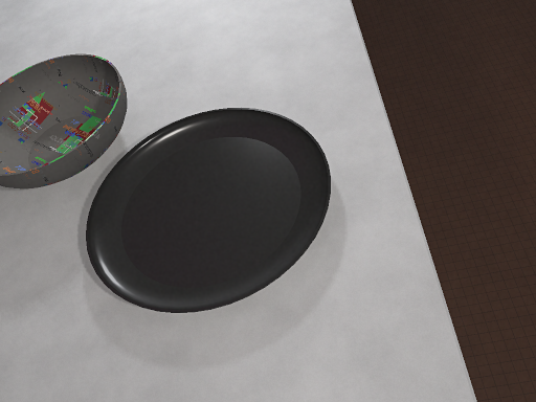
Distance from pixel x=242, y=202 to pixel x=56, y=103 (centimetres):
26.9
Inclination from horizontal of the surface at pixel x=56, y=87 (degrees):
51
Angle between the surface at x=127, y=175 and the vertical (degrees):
70
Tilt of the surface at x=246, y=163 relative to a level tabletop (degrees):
0
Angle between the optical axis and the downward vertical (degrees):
40
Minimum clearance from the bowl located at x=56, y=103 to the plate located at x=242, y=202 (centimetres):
1.6
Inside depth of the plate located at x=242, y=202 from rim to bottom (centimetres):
1.2
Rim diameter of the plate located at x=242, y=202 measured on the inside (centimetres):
20.7
